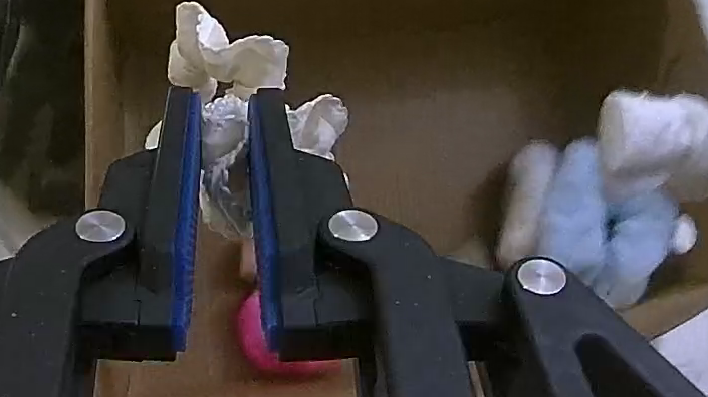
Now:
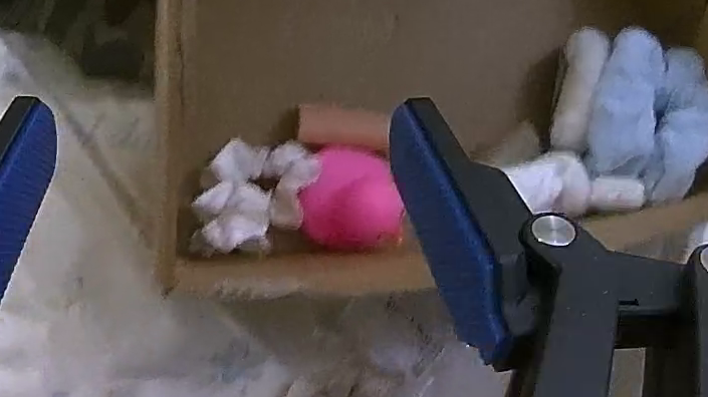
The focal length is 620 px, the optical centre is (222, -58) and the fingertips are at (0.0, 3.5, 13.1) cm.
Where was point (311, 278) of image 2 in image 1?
out of view
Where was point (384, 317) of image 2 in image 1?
out of view
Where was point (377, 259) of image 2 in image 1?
[320, 391]
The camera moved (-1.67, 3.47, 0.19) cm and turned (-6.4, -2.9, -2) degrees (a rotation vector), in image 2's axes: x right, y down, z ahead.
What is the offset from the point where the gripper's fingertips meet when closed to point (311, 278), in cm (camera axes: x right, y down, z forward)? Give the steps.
In image 1: out of view, so can't triangulate
Estimated depth: about 17.1 cm
Right of the camera: about 2.8 cm
Down from the camera: about 10.4 cm
Offset = (right, down, depth) - fingertips = (2.8, 10.4, 17.1) - (0.0, 3.5, 13.1) = (2.8, 6.9, 4.0) cm
Would the fingertips close on that exact spot? no
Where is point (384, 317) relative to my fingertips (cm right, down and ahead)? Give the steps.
In image 1: out of view, so can't triangulate
Estimated depth: about 21.3 cm
Right of the camera: about 6.6 cm
Down from the camera: about 15.3 cm
Offset = (right, down, depth) - fingertips = (6.6, 15.3, 21.3) - (0.0, 3.5, 13.1) = (6.6, 11.8, 8.2) cm
Would the fingertips close on that exact spot? no
